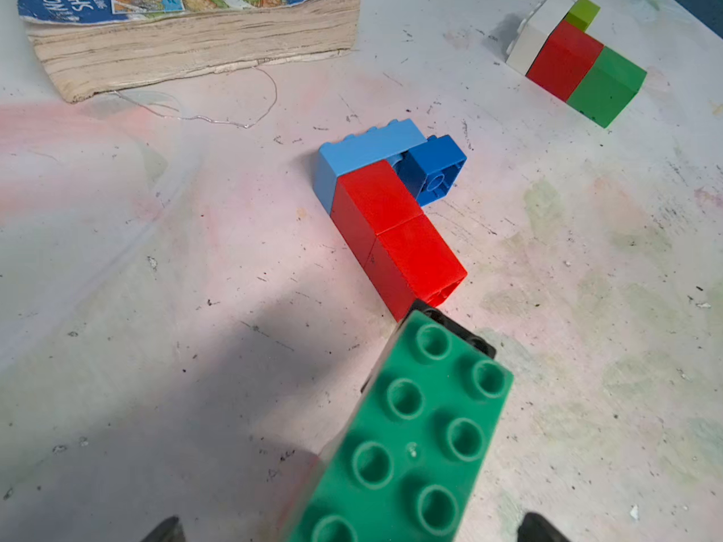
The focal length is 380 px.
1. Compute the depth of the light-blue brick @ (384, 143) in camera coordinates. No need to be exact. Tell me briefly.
Its depth is about 8 in.
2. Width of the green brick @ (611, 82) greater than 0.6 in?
yes
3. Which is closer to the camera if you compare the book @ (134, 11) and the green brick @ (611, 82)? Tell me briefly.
The book is nearer.
